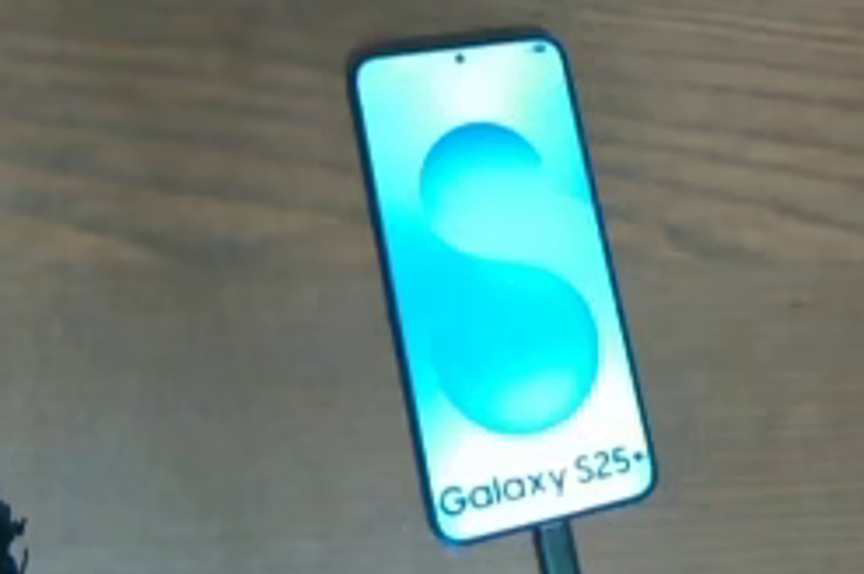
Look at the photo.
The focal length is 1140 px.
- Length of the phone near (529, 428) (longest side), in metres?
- about 0.163 meters
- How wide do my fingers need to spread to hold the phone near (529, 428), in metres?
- about 0.075 meters
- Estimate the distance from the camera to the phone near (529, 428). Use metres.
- about 0.357 meters
